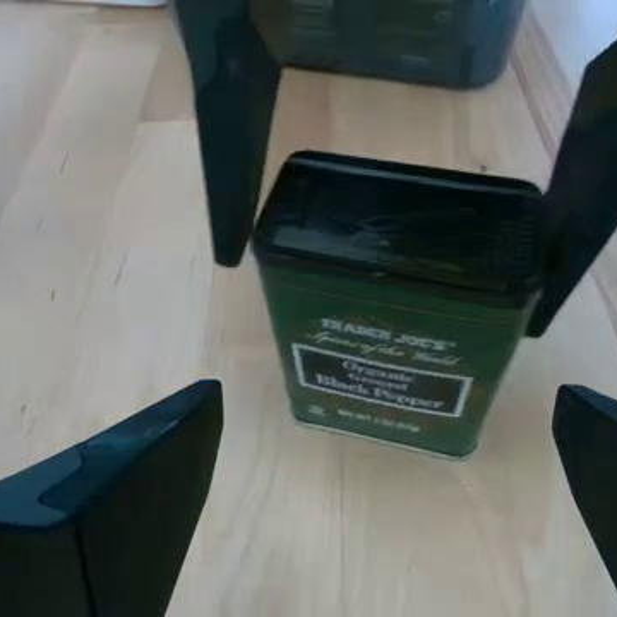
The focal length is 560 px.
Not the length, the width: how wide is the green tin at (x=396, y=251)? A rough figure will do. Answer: roughly 0.05 metres
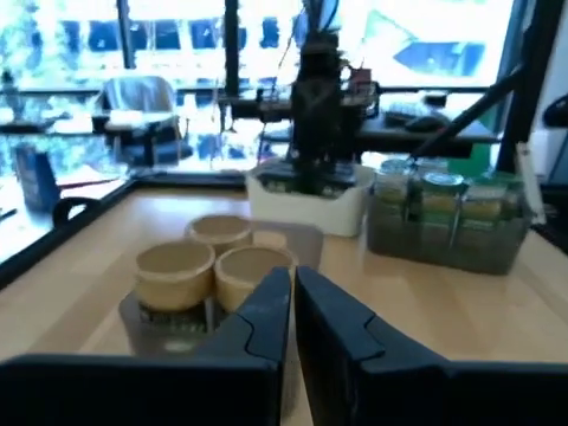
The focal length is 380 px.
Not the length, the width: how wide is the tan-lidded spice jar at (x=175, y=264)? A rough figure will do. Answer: roughly 0.05 metres
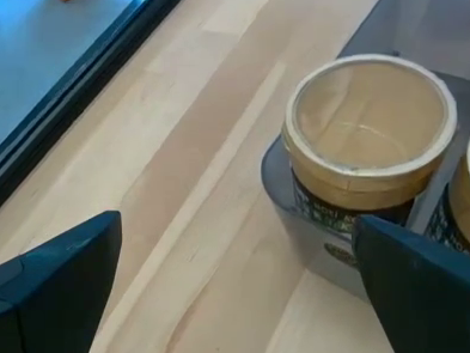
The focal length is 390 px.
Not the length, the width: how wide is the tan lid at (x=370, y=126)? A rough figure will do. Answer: roughly 0.06 metres
